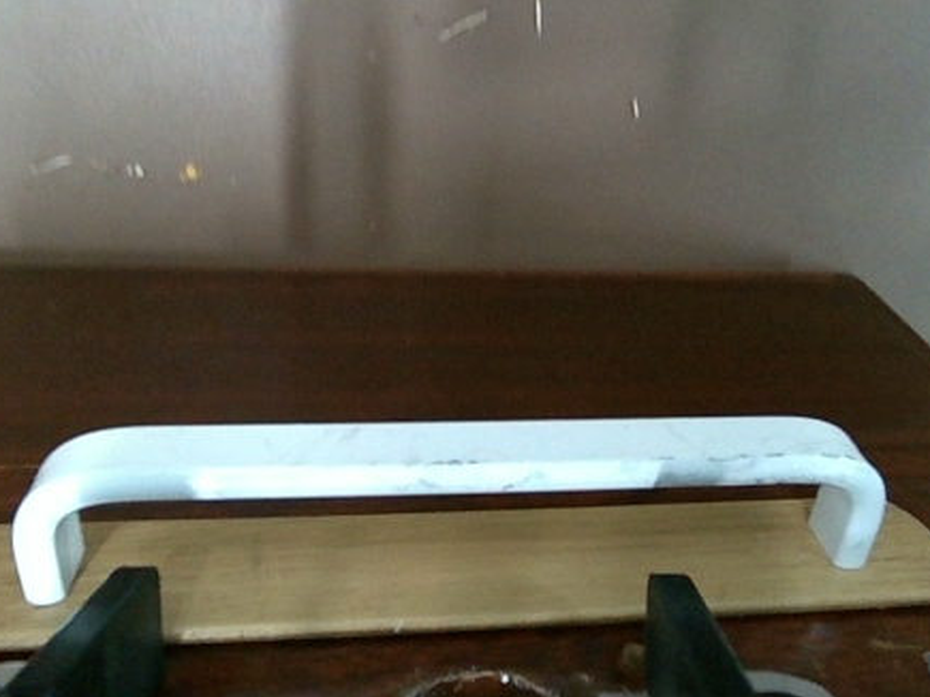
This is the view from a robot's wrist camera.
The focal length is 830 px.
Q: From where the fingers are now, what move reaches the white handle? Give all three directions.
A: Right by 0.2 cm; up by 3.1 cm; back by 1.0 cm
